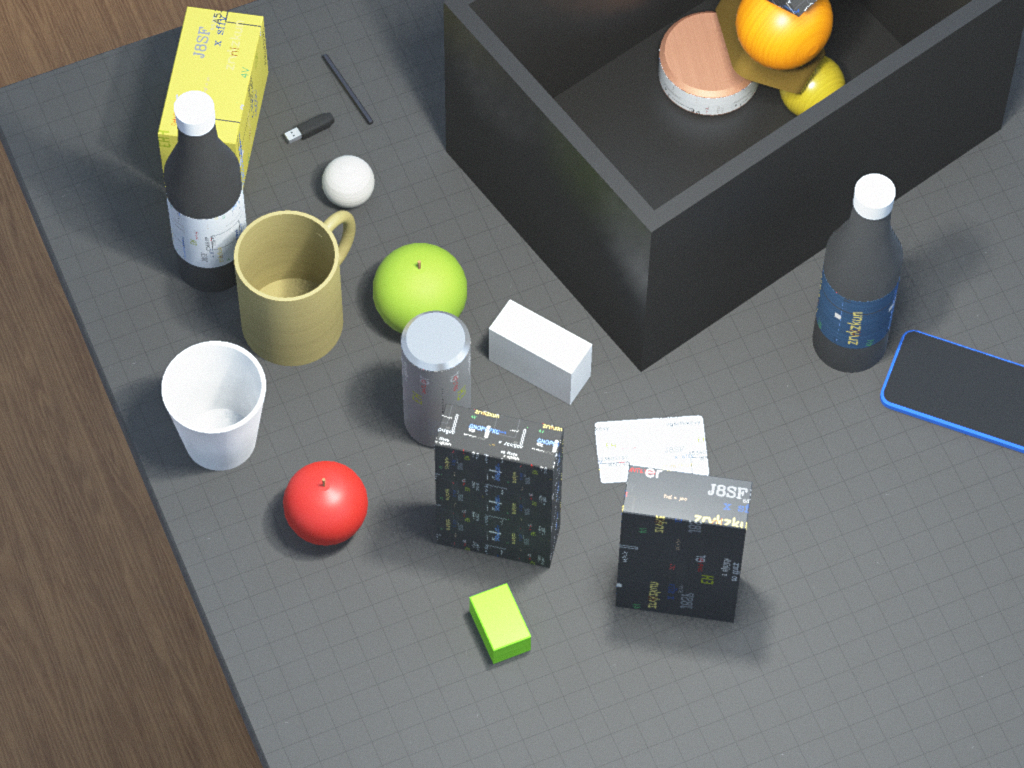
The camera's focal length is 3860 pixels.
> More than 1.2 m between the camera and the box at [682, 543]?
Yes
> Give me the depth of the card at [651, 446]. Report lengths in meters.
3.06 m
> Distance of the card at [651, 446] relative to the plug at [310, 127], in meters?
0.40 m
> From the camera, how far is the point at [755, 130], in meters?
3.19 m
